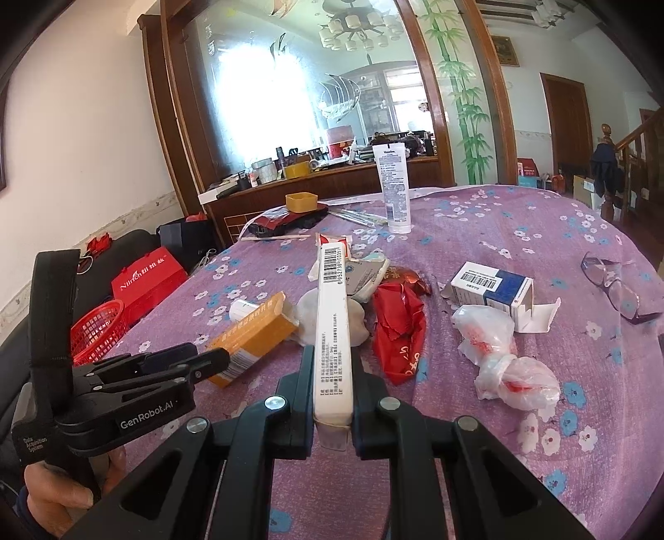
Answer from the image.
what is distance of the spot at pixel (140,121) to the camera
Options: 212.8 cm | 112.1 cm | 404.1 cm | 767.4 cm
112.1 cm

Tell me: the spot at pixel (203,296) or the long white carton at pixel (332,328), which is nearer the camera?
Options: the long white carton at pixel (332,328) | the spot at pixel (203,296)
the long white carton at pixel (332,328)

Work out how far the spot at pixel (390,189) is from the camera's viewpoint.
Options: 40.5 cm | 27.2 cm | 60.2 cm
40.5 cm

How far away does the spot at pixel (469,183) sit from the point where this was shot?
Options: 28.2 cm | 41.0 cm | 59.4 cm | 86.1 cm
86.1 cm

